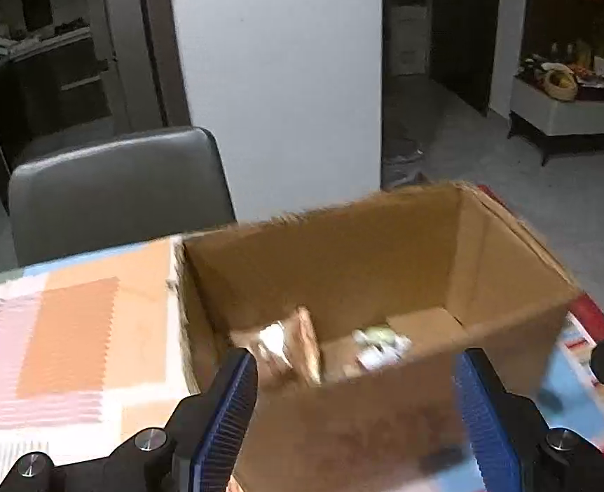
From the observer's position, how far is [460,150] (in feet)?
7.276

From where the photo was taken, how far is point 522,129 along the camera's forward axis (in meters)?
2.226

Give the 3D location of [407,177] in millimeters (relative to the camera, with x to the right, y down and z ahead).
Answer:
(424, -280, 1696)

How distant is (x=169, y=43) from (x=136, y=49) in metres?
0.185

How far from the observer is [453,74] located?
9.512ft

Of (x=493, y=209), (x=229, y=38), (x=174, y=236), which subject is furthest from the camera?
(x=229, y=38)

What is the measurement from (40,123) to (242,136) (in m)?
2.563

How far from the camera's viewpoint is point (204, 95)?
47.55 inches

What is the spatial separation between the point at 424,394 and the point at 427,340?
6.55 inches

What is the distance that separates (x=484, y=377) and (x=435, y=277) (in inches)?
11.85

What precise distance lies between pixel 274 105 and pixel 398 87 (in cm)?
213.7

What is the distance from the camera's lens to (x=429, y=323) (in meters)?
0.402

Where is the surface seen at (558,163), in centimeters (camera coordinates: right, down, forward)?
(141.5, -46.9, 205.8)

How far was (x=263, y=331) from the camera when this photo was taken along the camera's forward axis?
0.356 meters

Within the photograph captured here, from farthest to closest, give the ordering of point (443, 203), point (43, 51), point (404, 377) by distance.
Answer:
point (43, 51)
point (443, 203)
point (404, 377)

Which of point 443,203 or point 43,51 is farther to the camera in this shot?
point 43,51

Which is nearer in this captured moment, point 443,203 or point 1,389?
point 443,203

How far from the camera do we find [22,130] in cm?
285.6

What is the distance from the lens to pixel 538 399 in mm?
324

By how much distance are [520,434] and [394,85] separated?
336.2cm

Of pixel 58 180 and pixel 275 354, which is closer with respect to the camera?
pixel 275 354

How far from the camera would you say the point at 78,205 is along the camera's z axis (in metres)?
0.593

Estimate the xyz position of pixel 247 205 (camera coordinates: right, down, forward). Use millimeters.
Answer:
(-188, -139, 1472)
